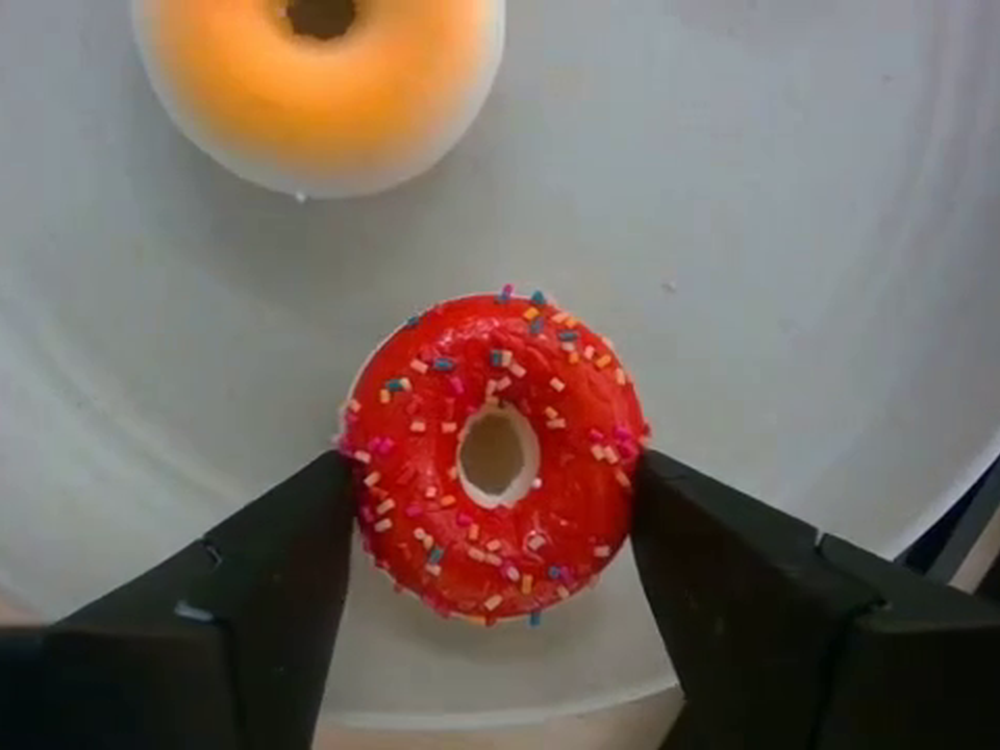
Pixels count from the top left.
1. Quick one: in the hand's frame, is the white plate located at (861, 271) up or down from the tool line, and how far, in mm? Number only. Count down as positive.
-31
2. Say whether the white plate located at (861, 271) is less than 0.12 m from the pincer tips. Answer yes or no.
yes
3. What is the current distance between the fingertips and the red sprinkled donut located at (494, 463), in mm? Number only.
4
